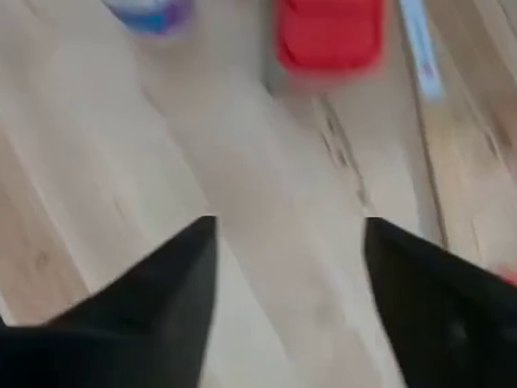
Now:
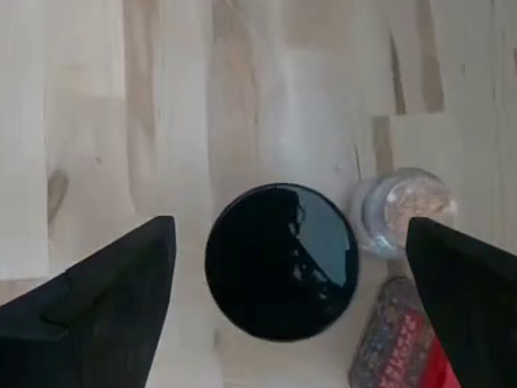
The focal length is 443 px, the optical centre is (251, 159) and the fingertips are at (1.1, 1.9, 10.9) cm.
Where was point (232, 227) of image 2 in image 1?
out of view
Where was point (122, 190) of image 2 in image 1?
[25, 20]
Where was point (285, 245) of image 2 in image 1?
out of view
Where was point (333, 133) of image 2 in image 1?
out of view
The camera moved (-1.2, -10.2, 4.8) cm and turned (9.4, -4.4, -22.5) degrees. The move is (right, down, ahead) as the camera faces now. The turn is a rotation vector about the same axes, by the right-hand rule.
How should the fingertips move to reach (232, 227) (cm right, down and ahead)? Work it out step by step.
Same point in image 1: out of view, so can't triangulate
Depth by eye ≈ 12.4 cm
Right of the camera = (x − centre x) × depth ÷ focal length = (232 − 251) × 12.4 ÷ 443 = -0.5 cm
Down from the camera = (y − centre y) × depth ÷ focal length = (227 − 159) × 12.4 ÷ 443 = 1.9 cm
Offset = (right, down, depth) − fingertips = (-0.5, 1.9, 12.4) − (1.1, 1.9, 10.9) = (-1.6, 0.0, 1.5) cm
Would closing now pinch that exact spot? maybe
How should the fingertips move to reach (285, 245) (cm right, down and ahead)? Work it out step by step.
Same point in image 1: out of view, so can't triangulate
Depth by eye ≈ 12.4 cm
Right of the camera = (x − centre x) × depth ÷ focal length = (285 − 251) × 12.4 ÷ 443 = 1.0 cm
Down from the camera = (y − centre y) × depth ÷ focal length = (245 − 159) × 12.4 ÷ 443 = 2.4 cm
Offset = (right, down, depth) − fingertips = (1.0, 2.4, 12.4) − (1.1, 1.9, 10.9) = (-0.1, 0.5, 1.5) cm
Would closing now pinch that exact spot? maybe
